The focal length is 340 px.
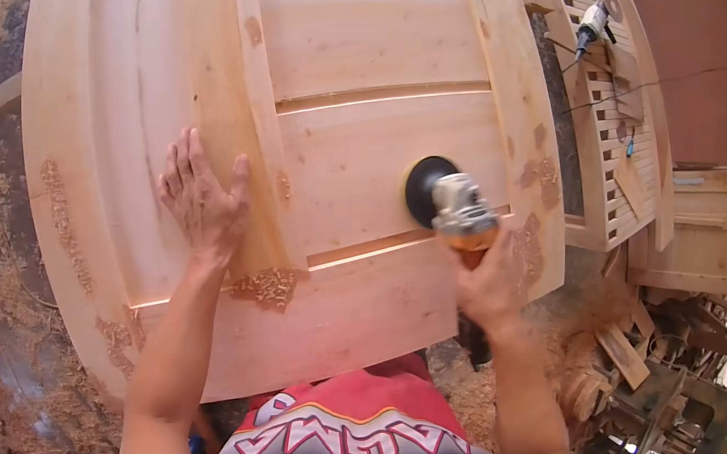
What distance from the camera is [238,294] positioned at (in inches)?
16.75

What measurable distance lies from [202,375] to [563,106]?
2.21 meters

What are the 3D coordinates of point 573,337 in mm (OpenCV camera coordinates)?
(1500, 795, 1944)

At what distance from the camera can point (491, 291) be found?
1.223 feet

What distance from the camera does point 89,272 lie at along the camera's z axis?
35.4 centimetres

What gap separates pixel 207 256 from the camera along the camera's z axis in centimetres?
36.1

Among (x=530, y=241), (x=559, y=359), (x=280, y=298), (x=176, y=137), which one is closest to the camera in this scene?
(x=176, y=137)

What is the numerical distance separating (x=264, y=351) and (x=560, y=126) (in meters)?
2.08

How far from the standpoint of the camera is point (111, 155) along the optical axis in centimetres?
35.3

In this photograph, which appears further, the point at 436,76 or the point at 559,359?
the point at 559,359

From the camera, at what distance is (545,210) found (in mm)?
557

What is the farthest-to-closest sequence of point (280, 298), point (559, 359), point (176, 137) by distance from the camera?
point (559, 359), point (280, 298), point (176, 137)

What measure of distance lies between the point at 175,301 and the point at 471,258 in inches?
14.11

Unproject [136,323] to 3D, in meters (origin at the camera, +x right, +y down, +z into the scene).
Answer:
(-0.322, 0.143, 0.383)

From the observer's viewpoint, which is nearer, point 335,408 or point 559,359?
point 335,408

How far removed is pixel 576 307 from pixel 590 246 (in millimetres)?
742

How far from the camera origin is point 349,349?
0.48m

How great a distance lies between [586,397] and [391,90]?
250.2 cm

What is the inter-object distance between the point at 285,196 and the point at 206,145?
0.406 ft

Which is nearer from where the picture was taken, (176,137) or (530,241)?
(176,137)

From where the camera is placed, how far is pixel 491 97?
50.4 centimetres

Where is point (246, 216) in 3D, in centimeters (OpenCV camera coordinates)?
(-14.5, -1.3, 40.1)

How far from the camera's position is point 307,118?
426mm
